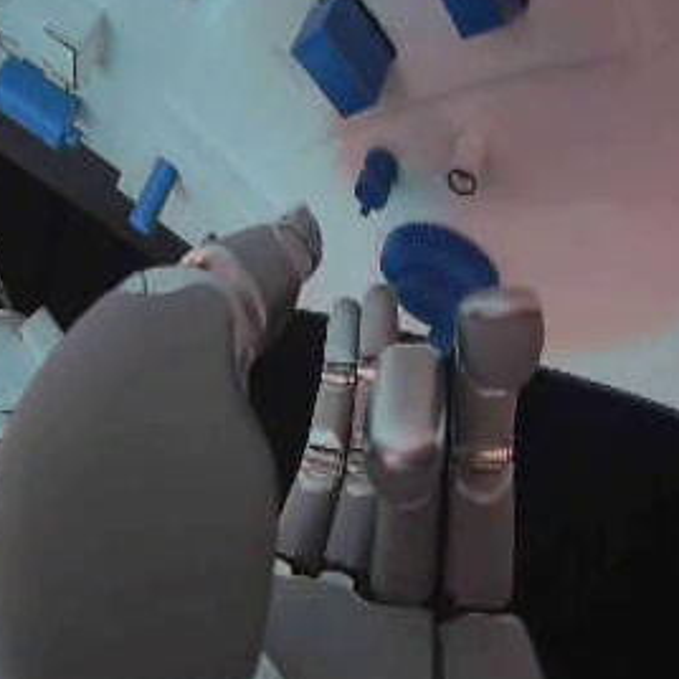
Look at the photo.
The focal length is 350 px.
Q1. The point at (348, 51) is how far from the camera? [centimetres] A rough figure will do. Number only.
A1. 7

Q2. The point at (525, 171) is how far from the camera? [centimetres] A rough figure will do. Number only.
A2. 10

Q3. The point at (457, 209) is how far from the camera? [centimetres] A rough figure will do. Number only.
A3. 13

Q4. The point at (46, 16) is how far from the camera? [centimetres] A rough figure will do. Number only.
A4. 8

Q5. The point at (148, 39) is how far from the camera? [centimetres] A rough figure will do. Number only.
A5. 10

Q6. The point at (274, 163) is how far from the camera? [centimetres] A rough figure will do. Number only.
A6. 15

